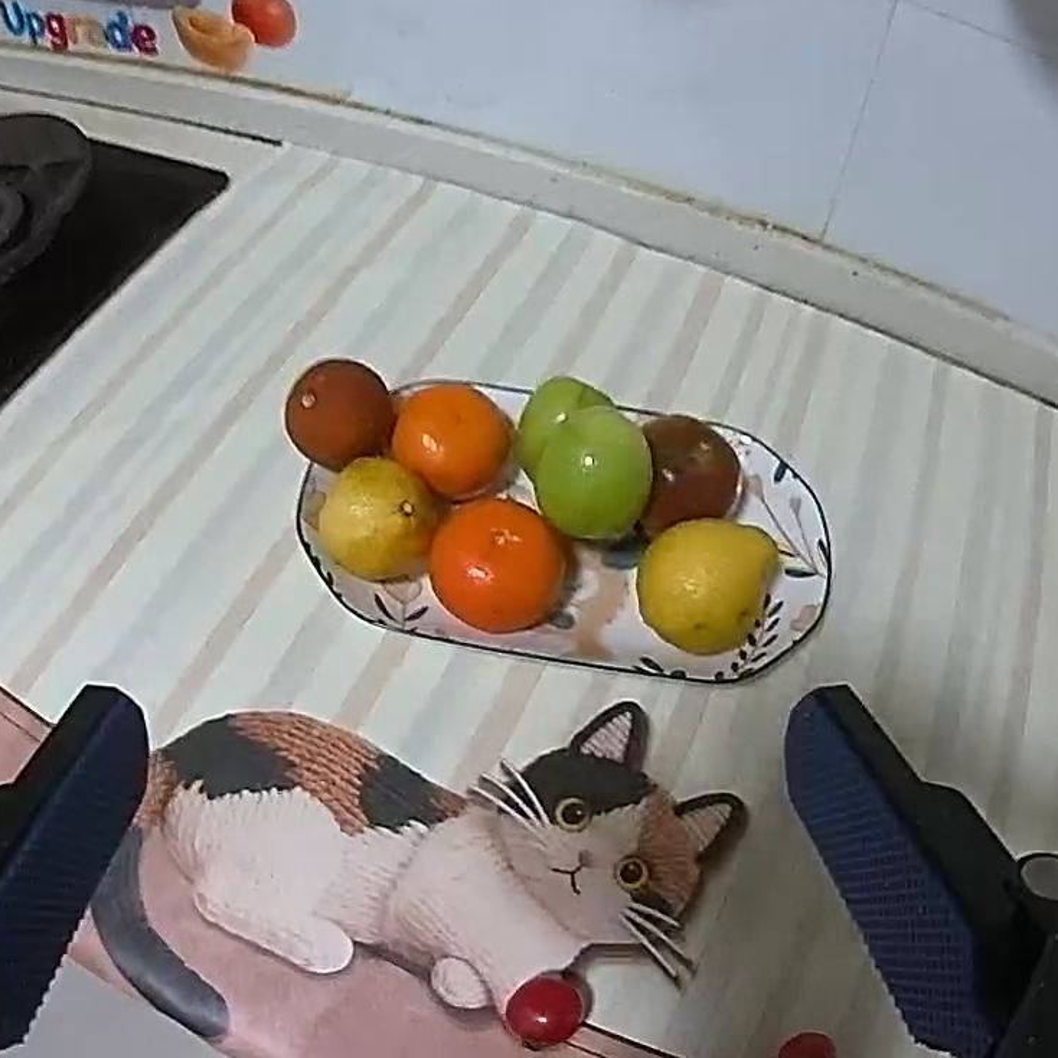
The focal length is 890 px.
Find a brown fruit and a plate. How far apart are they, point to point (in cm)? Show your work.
Brown fruit: at (339, 411), depth ≈ 42.4 cm
Plate: at (800, 607), depth ≈ 41.6 cm
Difference in the image plane ≈ 24.9 cm
Depth difference = 42.4 - 41.6 = 0.8 cm
Straight-line distance = sqrt(difference in the image plane^2 + depth difference^2) = sqrt(24.9^2 + 0.8^2) = 24.9 cm
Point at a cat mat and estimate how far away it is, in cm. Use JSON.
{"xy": [310, 809], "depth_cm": 37.6}
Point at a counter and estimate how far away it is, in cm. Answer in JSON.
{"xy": [960, 476], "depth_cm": 49.4}
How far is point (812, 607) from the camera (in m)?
0.41
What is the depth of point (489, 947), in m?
0.34
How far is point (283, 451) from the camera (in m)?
0.50
